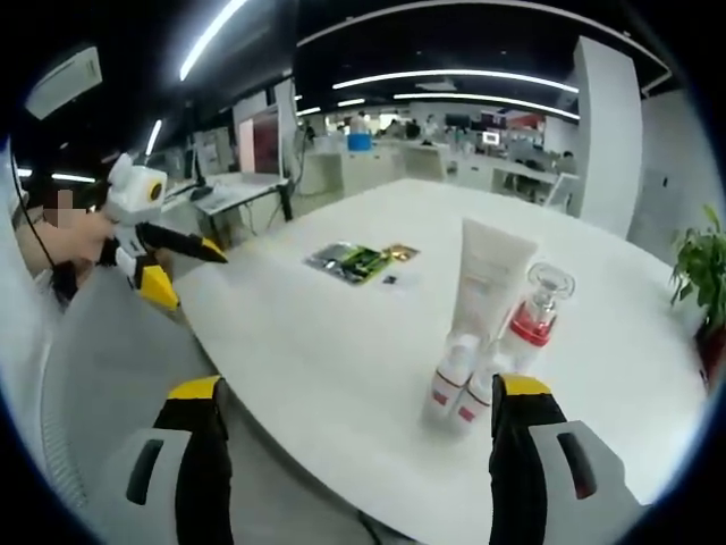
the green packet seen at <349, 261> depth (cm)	49.6
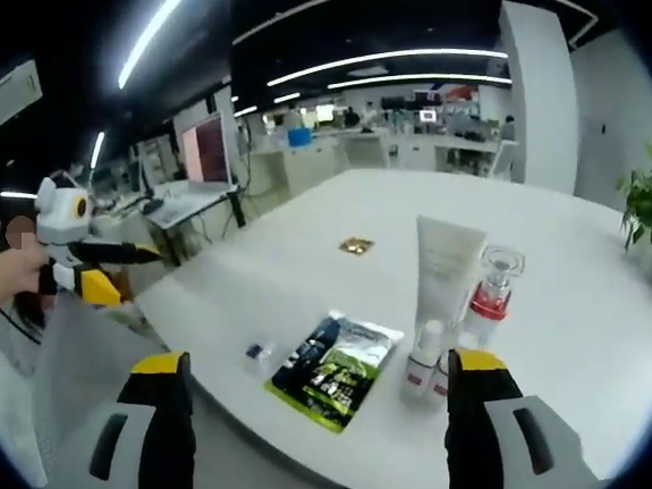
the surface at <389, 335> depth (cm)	30.7
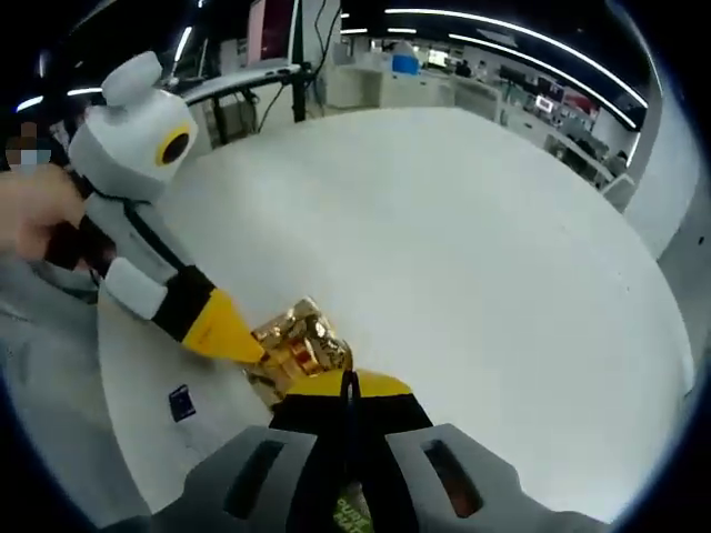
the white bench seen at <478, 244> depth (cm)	21.2
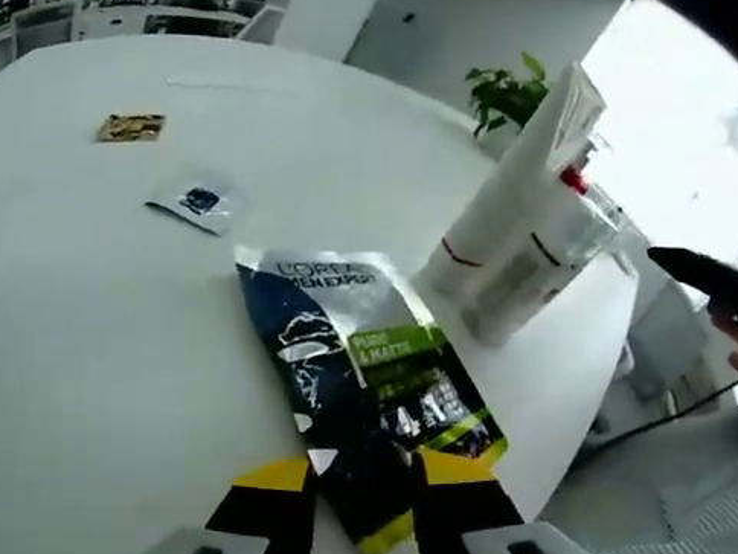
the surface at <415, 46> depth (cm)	254.6
